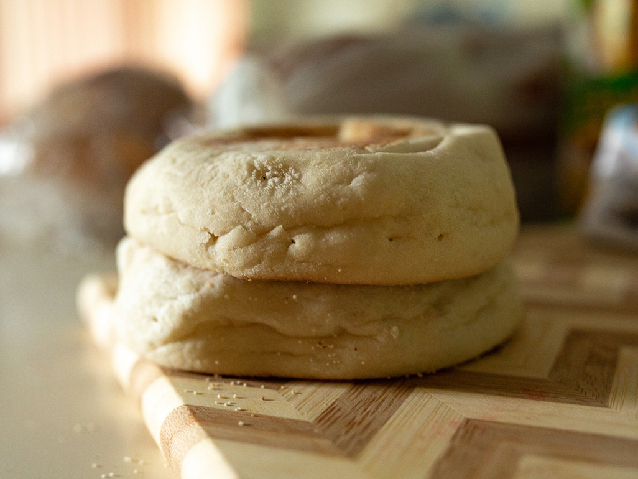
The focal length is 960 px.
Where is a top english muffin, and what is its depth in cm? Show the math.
Pixel: (332, 202)
Opposite edges: (124, 202), (513, 199)
Size in pixels = √((513 − 124)² + (202 − 199)²) = 389 px
Real size ≈ 9.3 cm
Distance from the camera = focal length × real size ÷ size in pixels = 960 × 9.3 ÷ 389 = 23.0 cm
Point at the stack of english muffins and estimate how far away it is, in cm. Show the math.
Pixel: (319, 251)
Opposite edges: (119, 267), (517, 232)
Size in pixels = √((517 − 119)² + (267 − 232)²) = 400 px
Real size ≈ 9.6 cm
Distance from the camera = focal length × real size ÷ size in pixels = 960 × 9.6 ÷ 400 = 23.0 cm
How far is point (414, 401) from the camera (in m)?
0.222
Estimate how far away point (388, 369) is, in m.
0.232
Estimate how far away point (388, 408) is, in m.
0.219
